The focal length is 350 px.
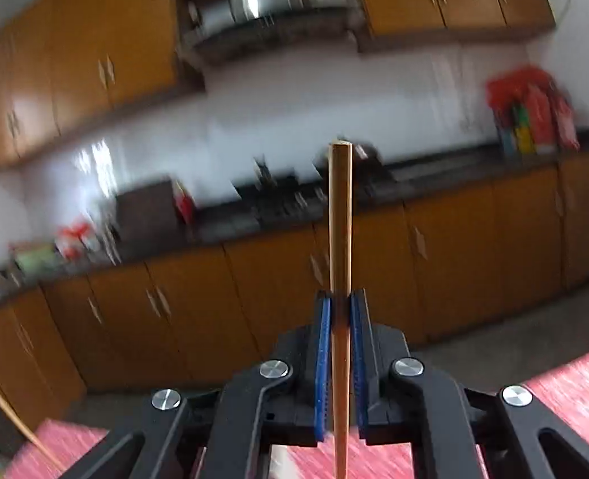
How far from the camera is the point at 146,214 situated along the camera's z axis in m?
1.89

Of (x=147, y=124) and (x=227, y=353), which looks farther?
(x=147, y=124)

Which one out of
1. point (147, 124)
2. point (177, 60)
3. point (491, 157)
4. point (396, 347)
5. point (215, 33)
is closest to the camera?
point (396, 347)

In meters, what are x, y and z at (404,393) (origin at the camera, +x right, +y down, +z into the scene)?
(0.025, 0.037, 0.074)

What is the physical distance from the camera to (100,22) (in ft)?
4.49

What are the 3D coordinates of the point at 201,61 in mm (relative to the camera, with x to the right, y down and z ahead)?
(-496, -883, 1566)

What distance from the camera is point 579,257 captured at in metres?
1.33

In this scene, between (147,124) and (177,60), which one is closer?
(177,60)

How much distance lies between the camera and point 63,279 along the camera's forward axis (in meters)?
1.49

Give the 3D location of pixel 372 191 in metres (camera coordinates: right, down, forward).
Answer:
(0.331, -0.205, 1.453)

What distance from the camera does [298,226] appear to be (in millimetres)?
1361

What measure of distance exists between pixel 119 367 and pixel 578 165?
2506 millimetres

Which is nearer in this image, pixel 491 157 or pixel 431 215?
pixel 431 215

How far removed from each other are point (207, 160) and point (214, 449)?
194.0cm

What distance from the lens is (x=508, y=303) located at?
1410 mm

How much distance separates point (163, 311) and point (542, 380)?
1449 millimetres

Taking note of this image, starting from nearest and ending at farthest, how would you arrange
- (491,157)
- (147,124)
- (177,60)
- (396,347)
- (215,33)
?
(396,347) < (215,33) < (177,60) < (491,157) < (147,124)

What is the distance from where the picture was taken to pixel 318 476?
0.37 m

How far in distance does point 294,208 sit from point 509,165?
985mm

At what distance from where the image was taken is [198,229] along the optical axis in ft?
5.38

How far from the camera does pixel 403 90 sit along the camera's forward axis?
172.8 cm

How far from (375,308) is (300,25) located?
1.30 meters

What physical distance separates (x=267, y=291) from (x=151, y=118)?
123.9 centimetres
